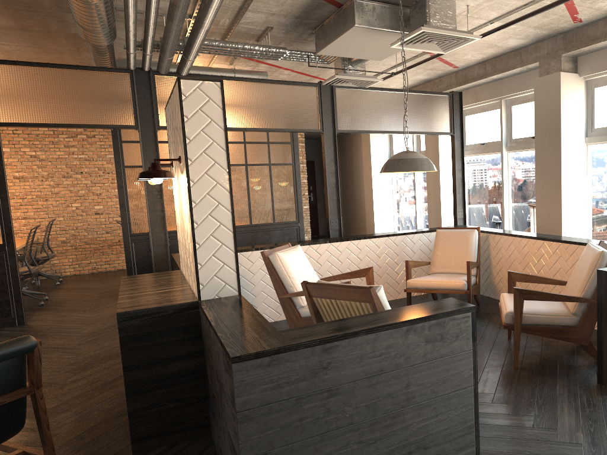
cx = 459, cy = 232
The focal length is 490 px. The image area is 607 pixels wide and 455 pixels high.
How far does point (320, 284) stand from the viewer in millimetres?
2924

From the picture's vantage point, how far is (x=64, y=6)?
431cm

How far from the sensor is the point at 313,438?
2149 millimetres

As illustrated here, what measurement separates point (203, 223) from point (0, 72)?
3544 millimetres

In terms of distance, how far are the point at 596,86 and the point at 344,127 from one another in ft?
10.5

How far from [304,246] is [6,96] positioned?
9.93 feet

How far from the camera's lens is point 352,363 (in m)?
2.22

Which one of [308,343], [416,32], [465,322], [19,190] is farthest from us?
[19,190]

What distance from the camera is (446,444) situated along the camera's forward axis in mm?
2543

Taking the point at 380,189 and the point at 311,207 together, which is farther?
the point at 311,207

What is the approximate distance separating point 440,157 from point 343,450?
6.33 meters

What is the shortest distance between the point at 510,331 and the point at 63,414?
3.37 metres

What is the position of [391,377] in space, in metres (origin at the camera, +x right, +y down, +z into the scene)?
(-0.32, 0.69, 2.34)

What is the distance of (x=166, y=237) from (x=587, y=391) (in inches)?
184

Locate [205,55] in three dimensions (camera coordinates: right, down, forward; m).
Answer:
(-3.16, -2.19, 6.12)

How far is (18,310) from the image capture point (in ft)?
18.3

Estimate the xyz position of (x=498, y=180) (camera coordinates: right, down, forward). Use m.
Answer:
(0.60, -0.80, 7.69)

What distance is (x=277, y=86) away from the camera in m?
5.94

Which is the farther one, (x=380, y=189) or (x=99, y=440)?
(x=380, y=189)

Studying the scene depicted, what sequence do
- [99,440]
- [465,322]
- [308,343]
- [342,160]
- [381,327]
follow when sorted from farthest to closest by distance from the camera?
[342,160]
[99,440]
[465,322]
[381,327]
[308,343]

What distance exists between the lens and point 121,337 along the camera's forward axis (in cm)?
272

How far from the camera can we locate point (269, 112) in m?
5.91

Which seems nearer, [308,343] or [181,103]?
[308,343]
